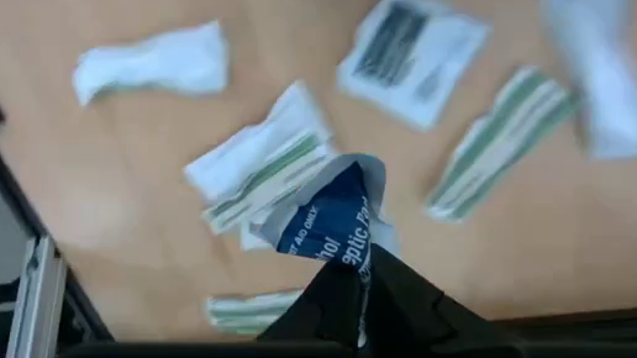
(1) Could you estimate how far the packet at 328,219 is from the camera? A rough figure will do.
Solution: about 9 cm
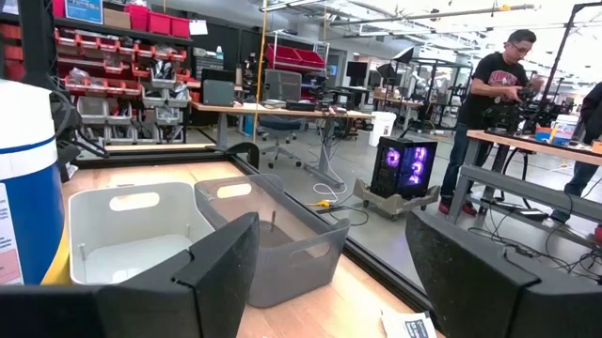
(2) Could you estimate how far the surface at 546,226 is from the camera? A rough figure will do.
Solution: about 201 cm
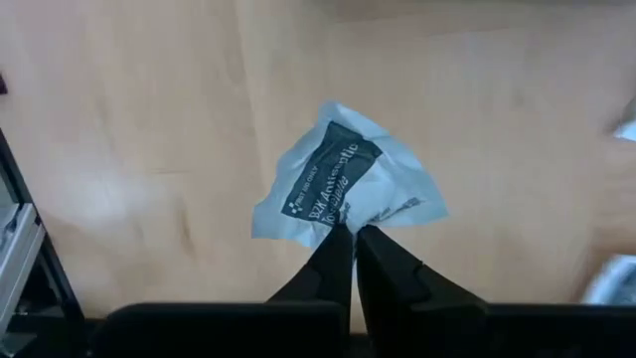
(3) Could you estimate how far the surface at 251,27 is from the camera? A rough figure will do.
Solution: about 17 cm
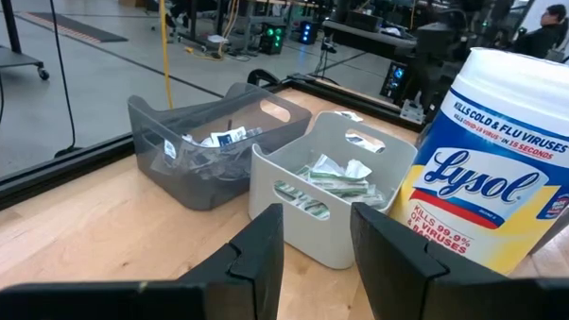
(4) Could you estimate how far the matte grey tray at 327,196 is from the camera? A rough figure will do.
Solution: about 26 cm
